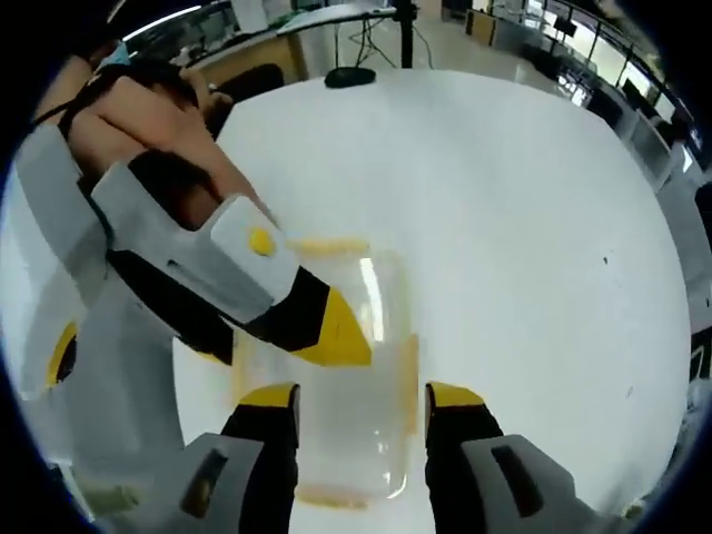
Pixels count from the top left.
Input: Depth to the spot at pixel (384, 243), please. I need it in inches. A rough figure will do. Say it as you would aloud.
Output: Nine inches
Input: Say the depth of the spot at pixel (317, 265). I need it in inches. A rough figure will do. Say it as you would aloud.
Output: Nine inches
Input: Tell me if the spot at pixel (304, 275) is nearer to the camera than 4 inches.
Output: Yes
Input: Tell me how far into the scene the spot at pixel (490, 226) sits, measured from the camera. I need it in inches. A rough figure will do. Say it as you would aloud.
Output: Nine inches
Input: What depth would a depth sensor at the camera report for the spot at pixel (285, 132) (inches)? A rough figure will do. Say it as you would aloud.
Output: Twelve inches
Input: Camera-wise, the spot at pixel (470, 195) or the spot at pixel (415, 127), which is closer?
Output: The spot at pixel (470, 195)
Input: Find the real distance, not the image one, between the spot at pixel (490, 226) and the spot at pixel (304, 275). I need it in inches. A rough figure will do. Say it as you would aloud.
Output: Nine inches
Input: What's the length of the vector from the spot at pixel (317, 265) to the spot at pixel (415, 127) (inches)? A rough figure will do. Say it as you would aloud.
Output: Ten inches
